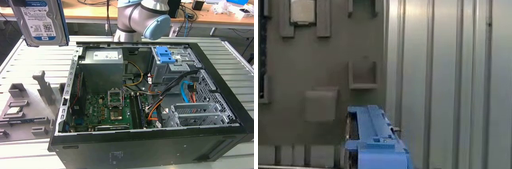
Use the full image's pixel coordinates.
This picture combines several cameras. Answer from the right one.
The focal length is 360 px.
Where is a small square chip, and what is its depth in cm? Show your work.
Pixel: (304, 10)
Opposite edges: (290, 11), (315, 11)
Apparent span = 315 - 290 = 25 px
Physical span ≈ 3.3 cm
Distance = focal length × physical span / apparent span = 360 × 3.3 / 25 = 47.5 cm
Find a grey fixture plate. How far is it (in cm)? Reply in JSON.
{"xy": [282, 83], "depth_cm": 47.4}
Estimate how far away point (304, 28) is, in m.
0.48
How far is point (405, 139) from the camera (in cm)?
48.5
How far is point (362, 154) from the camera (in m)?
0.13
